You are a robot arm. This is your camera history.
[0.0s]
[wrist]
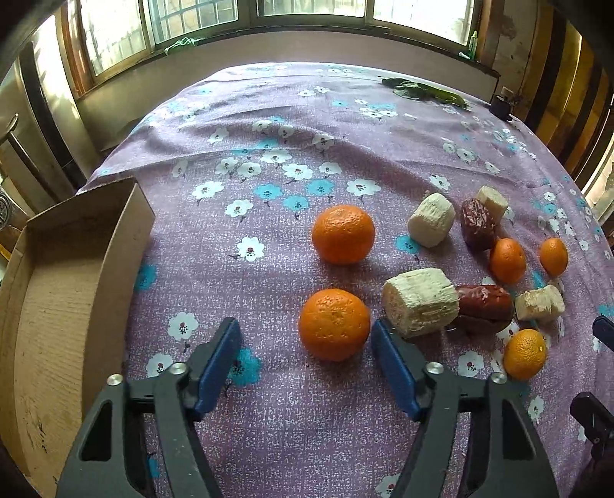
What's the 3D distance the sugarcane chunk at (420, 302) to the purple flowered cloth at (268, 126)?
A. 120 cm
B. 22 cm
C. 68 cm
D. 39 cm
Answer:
B. 22 cm
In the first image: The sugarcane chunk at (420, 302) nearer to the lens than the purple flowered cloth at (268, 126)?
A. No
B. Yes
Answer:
B. Yes
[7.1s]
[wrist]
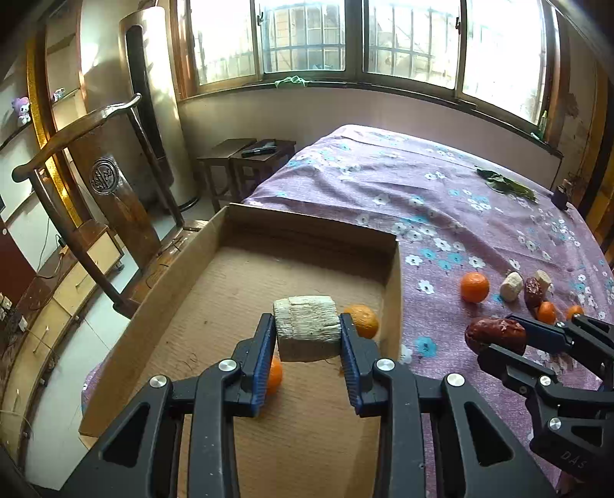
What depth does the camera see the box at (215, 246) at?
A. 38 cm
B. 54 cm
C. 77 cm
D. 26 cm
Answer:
D. 26 cm
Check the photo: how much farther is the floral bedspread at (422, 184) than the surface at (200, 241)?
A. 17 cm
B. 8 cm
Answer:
A. 17 cm
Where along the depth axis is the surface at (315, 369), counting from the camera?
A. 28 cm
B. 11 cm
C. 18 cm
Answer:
C. 18 cm
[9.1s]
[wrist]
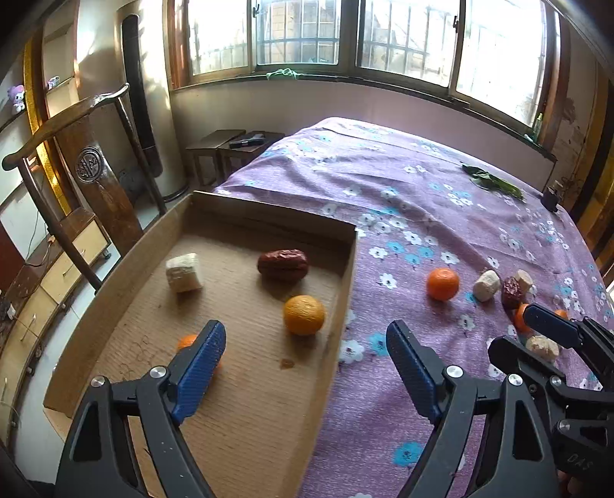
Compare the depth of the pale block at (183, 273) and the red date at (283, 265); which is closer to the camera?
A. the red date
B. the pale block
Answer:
B. the pale block
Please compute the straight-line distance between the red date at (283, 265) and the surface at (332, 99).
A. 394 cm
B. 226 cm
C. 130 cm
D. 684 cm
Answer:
C. 130 cm
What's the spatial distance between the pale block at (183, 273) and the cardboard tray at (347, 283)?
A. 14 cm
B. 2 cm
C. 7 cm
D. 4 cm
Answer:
A. 14 cm
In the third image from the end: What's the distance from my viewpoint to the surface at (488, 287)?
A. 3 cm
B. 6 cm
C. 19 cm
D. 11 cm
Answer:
D. 11 cm
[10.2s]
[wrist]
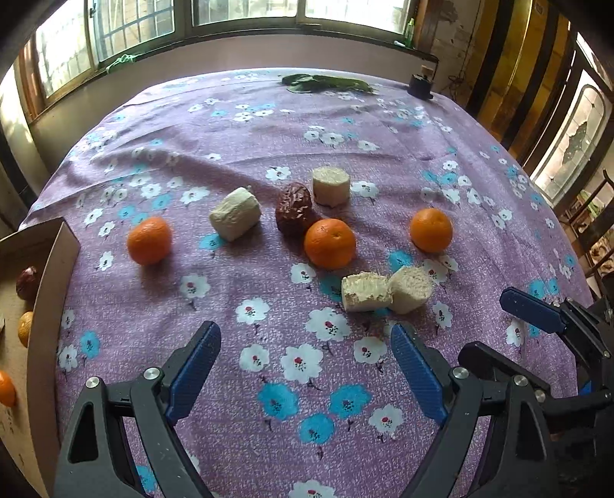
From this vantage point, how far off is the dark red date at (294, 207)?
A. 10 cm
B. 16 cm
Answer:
B. 16 cm
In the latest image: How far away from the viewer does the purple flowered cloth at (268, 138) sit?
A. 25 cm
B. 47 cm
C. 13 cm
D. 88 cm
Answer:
A. 25 cm
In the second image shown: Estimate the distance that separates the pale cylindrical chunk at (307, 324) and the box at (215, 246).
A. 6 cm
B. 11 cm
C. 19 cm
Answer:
C. 19 cm
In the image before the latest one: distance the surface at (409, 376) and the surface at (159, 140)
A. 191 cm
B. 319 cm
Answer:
A. 191 cm
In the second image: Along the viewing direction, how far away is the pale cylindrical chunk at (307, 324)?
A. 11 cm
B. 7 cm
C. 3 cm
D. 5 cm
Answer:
A. 11 cm
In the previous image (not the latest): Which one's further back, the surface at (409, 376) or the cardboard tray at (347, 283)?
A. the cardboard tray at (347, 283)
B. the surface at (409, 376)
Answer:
A. the cardboard tray at (347, 283)
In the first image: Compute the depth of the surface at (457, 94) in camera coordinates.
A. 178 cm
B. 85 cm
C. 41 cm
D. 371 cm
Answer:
C. 41 cm
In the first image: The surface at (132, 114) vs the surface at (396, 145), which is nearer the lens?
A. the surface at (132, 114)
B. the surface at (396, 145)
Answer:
B. the surface at (396, 145)
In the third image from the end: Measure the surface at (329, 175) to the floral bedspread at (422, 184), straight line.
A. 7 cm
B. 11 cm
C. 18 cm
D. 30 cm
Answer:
C. 18 cm
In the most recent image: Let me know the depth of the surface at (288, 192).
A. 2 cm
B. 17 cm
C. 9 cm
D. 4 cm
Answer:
B. 17 cm
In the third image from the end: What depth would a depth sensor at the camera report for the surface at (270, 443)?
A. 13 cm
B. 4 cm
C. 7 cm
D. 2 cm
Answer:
A. 13 cm
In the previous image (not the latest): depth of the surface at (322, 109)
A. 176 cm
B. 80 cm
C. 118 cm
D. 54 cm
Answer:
C. 118 cm
